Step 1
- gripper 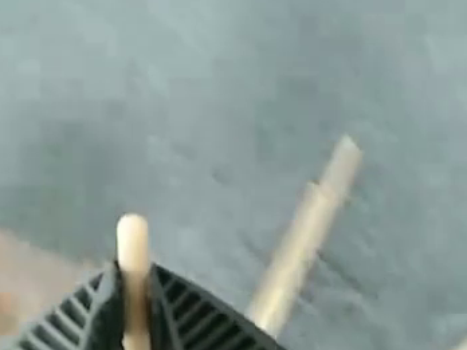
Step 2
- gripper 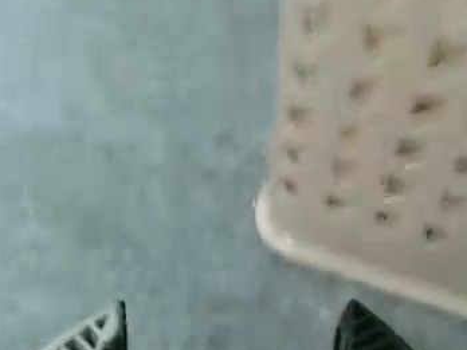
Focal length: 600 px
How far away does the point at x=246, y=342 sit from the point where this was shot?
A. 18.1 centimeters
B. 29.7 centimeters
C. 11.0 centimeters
A.
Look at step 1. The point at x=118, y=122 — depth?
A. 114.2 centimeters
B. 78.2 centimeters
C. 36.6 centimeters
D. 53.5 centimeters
C.
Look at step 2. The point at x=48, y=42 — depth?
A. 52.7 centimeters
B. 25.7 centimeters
B.
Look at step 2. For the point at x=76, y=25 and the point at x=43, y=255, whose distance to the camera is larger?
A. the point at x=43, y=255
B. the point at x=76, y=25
B.
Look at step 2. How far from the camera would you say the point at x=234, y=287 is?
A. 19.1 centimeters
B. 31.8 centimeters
A.
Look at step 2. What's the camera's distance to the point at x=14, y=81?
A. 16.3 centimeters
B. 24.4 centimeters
B.
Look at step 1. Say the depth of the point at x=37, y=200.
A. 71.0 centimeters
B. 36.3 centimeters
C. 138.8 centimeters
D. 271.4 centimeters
B.
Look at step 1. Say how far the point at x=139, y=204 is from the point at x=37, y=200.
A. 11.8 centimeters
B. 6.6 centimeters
B.
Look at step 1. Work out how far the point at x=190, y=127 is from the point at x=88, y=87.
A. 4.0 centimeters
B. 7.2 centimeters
B.
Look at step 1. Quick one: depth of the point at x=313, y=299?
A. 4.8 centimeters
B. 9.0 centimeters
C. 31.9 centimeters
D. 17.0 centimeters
C.
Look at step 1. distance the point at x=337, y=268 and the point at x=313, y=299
2.1 centimeters
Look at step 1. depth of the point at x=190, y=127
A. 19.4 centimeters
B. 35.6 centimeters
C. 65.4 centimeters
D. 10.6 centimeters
B.
